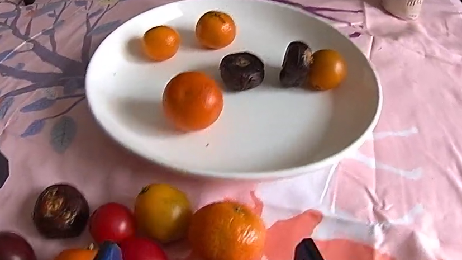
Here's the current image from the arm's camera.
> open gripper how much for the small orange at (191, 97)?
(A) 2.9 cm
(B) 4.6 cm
(B) 4.6 cm
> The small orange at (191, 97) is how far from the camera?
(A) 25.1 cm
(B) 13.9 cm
(A) 25.1 cm
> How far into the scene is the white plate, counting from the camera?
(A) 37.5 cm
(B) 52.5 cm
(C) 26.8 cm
(C) 26.8 cm
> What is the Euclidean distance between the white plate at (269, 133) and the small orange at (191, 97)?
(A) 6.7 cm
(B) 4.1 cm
(A) 6.7 cm
